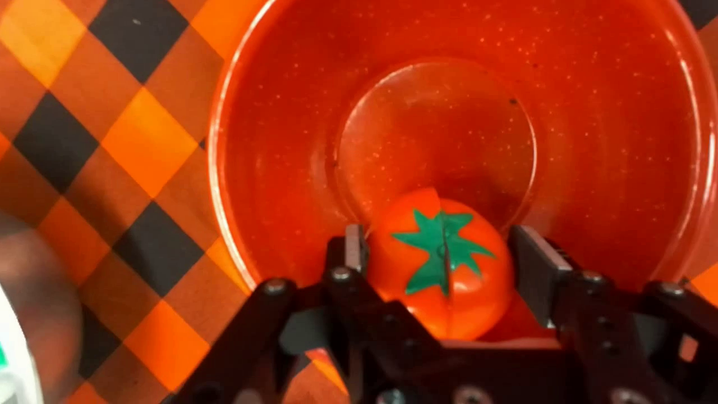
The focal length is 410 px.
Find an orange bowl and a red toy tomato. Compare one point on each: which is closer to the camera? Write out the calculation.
Orange bowl: at (524, 104), depth: about 17.8 cm
Red toy tomato: at (452, 287), depth: about 14.0 cm
Comparison: 14.0 < 17.8
Closer to the camera: red toy tomato
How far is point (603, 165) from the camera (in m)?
0.159
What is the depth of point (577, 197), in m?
0.170
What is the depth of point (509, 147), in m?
0.183
